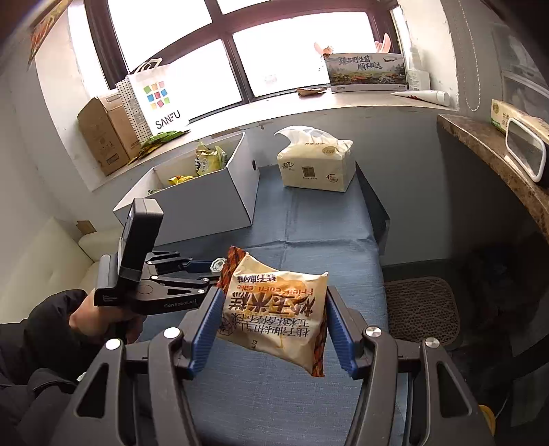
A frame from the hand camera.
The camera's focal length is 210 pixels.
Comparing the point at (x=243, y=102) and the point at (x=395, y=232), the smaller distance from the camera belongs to the point at (x=395, y=232).
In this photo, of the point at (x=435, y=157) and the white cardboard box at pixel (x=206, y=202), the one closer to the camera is the white cardboard box at pixel (x=206, y=202).
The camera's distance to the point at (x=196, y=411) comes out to 6.7 in.
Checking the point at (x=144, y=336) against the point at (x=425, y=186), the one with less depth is the point at (x=144, y=336).
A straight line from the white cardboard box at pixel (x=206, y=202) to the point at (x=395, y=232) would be 23.9 in long.
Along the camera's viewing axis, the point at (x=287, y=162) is 15.4 in out.
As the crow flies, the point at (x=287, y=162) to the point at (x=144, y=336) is 15.8 in.
